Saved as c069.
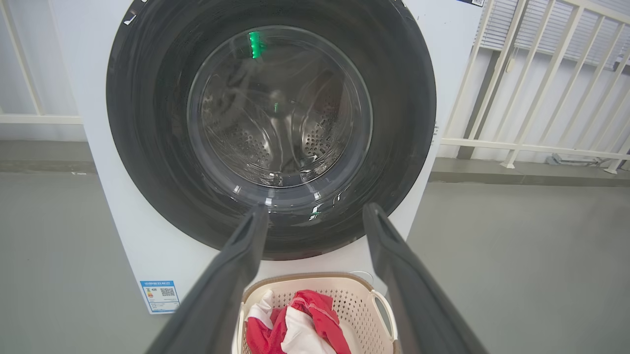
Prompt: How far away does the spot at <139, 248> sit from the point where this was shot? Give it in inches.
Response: Approximately 17.5 inches

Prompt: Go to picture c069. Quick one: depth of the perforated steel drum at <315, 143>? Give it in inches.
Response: Approximately 18.2 inches

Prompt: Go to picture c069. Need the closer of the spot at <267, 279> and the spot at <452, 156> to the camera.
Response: The spot at <267, 279>

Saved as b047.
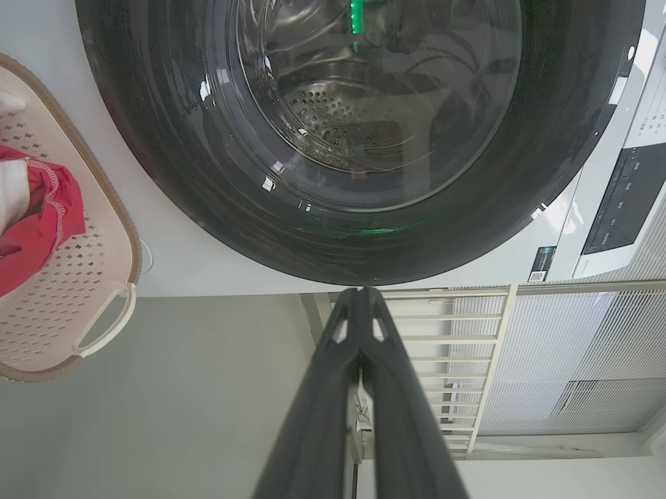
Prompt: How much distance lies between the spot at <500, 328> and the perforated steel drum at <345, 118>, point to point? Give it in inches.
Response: Approximately 59.8 inches

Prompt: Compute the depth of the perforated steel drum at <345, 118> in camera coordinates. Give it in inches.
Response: Approximately 16.1 inches

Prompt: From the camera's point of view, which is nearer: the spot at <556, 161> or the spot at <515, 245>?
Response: The spot at <556, 161>

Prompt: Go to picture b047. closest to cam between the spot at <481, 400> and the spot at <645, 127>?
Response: The spot at <645, 127>

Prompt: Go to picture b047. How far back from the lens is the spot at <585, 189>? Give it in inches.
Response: Approximately 13.9 inches

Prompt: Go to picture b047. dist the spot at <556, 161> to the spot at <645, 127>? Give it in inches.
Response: Approximately 4.1 inches

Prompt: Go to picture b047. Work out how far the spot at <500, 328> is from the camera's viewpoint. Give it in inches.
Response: Approximately 61.9 inches

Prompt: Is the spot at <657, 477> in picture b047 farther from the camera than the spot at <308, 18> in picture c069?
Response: Yes

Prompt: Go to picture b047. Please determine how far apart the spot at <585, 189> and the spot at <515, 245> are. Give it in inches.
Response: Approximately 3.8 inches

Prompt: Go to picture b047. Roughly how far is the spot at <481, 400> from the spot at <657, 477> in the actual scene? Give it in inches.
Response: Approximately 57.1 inches

